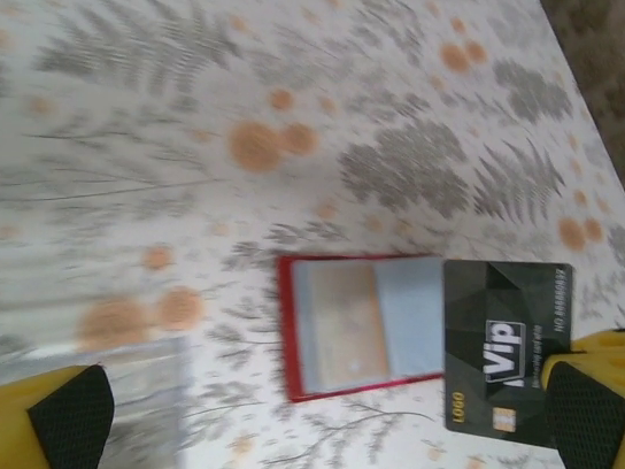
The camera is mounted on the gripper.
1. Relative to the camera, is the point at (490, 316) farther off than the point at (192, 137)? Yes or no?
no
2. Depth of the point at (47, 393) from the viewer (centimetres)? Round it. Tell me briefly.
Estimated at 8 centimeters.
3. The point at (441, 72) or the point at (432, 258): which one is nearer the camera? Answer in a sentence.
The point at (432, 258) is closest.
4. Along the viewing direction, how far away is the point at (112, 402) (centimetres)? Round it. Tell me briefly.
10 centimeters or so.
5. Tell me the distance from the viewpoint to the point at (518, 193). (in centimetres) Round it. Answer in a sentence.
The depth is 48 centimeters.
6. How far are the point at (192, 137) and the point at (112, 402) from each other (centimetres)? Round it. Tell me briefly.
Straight line: 28 centimeters.
